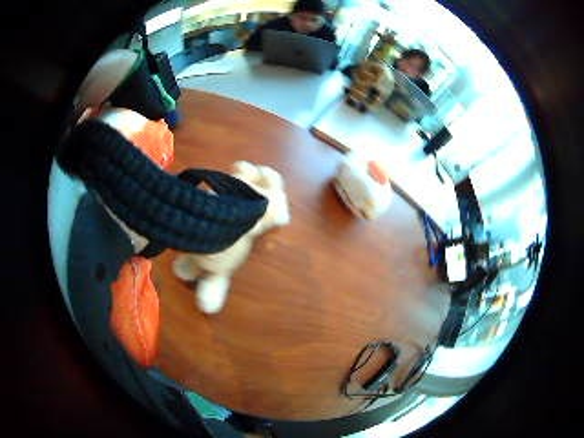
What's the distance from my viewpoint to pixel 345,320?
17.7 centimetres
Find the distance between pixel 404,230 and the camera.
26.5 centimetres
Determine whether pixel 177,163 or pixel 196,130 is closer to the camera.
Pixel 177,163
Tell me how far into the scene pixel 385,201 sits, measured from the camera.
18.5 centimetres
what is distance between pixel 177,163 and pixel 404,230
49.1 centimetres
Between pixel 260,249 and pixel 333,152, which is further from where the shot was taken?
Pixel 333,152
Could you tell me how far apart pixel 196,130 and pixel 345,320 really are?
46.0 centimetres
